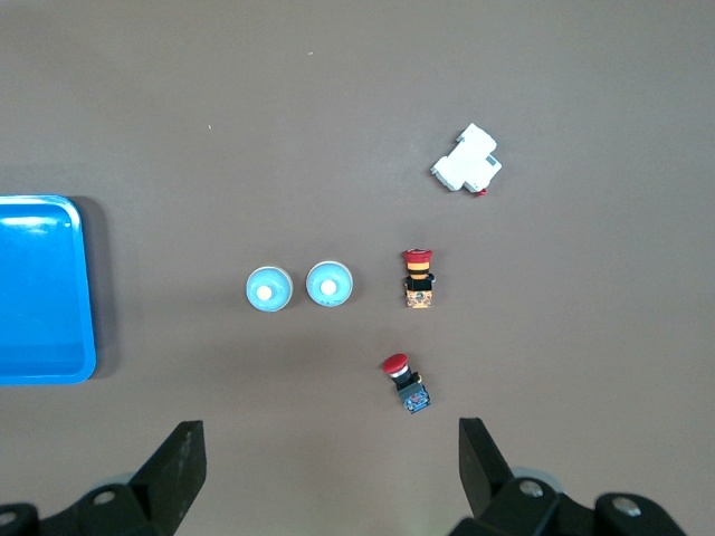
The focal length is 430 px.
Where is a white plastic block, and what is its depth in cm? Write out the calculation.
Position in the image: (470, 166)
Edges: (449, 189), (492, 138)
Size in the image = √((492 − 449)² + (189 − 138)²) = 67 px
True size ≈ 8.2 cm
Depth = focal length × true size / size in the image = 430 × 8.2 / 67 = 52.6 cm
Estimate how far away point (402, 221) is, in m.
0.595
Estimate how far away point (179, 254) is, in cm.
60.7
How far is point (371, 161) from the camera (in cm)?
58.5
